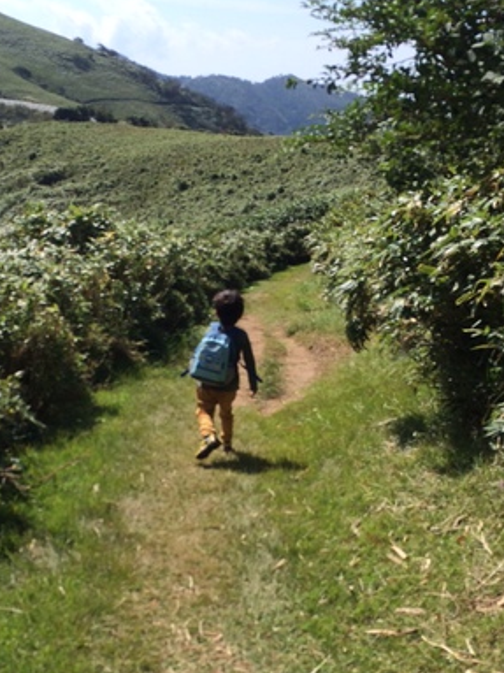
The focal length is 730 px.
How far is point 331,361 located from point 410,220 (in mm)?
4329

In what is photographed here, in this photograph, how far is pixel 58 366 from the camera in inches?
337

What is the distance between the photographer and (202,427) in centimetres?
753

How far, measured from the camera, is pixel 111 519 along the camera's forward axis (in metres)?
6.12

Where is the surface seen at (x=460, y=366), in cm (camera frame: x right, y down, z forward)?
(180, 27, 650)

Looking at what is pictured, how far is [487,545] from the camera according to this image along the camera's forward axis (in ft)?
16.3

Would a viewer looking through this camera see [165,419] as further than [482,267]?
Yes

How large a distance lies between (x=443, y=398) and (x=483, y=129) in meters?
3.53

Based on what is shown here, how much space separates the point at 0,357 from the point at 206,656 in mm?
4662

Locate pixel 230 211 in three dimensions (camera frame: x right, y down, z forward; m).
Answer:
(-1.13, -6.30, 38.89)

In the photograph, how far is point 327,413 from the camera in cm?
831

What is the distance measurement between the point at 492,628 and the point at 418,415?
10.1ft

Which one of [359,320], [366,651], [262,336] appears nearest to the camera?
[366,651]

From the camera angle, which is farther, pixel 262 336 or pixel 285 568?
pixel 262 336

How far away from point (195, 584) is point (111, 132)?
225 feet

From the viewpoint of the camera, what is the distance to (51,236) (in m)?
12.0

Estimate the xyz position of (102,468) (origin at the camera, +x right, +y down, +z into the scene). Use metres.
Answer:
(-1.48, 1.30, 7.12)

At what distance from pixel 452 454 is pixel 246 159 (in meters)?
47.2

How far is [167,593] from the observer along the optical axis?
17.0 feet

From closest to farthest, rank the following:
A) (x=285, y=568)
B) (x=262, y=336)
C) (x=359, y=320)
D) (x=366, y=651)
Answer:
(x=366, y=651), (x=285, y=568), (x=359, y=320), (x=262, y=336)

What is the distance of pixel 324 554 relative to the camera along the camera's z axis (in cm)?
546

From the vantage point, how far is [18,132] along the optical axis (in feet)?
219
